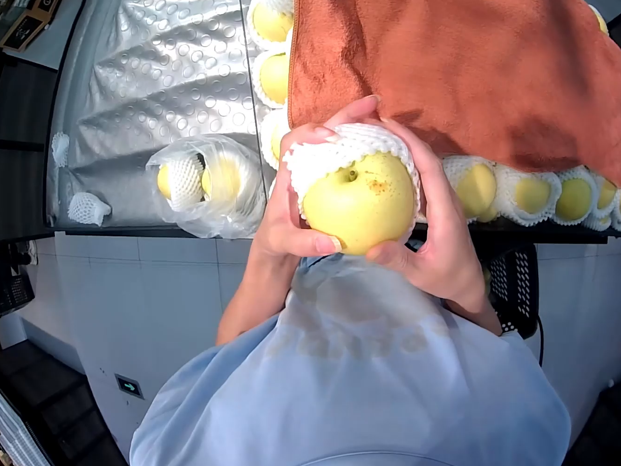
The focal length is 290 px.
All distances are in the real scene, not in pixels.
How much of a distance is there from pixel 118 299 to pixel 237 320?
2.26 m

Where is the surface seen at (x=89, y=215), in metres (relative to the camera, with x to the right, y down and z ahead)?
(-0.517, -0.043, 0.522)

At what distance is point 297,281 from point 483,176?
29.4 centimetres

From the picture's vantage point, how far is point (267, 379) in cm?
19.7

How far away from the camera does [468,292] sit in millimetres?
225

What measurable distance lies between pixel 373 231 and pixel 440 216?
53 millimetres

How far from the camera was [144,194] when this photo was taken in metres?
0.54

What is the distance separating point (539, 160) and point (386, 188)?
0.885ft

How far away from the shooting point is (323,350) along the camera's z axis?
0.737 feet

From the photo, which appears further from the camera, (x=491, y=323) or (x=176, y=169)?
(x=176, y=169)

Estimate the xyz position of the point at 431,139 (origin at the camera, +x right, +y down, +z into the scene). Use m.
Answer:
(0.140, -0.108, 0.297)

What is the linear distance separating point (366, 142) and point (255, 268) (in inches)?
7.18

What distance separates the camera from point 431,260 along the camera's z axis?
20.1 cm

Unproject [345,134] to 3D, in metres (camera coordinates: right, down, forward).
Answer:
(0.023, -0.064, 0.177)

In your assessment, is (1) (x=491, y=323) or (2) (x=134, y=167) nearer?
(1) (x=491, y=323)

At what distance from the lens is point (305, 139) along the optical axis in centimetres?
17.9

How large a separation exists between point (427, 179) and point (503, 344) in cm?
20.5

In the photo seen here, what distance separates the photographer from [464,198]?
30.8 cm

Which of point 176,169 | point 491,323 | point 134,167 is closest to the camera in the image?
point 491,323

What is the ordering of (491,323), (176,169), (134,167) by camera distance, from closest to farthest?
(491,323) < (176,169) < (134,167)

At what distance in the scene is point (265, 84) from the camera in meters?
0.34

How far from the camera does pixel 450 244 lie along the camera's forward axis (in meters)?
0.19
